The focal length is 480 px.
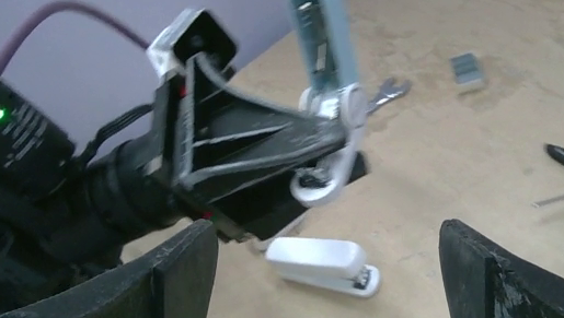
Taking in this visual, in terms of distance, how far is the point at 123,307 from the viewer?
0.085 meters

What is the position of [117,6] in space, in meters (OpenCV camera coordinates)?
(-0.223, -0.210, 0.688)

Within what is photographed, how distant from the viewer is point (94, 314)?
79 mm

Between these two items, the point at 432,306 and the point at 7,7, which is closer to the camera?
the point at 432,306

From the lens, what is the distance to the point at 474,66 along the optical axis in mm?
533

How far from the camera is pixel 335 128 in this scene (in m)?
0.227

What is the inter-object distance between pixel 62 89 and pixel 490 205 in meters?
0.586

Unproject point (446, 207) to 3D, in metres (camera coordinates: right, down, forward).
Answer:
(0.156, 0.046, 0.436)

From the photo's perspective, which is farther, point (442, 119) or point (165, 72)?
point (442, 119)

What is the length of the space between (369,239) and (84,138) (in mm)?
490

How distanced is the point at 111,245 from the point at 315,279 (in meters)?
0.189

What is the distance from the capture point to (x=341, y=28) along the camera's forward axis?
0.232 meters

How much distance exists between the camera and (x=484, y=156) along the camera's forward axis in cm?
45.5

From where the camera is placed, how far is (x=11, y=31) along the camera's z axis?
0.640 meters

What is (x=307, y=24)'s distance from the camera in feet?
0.773

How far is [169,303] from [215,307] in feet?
1.288

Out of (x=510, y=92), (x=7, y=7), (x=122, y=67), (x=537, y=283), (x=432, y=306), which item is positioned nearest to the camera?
(x=537, y=283)
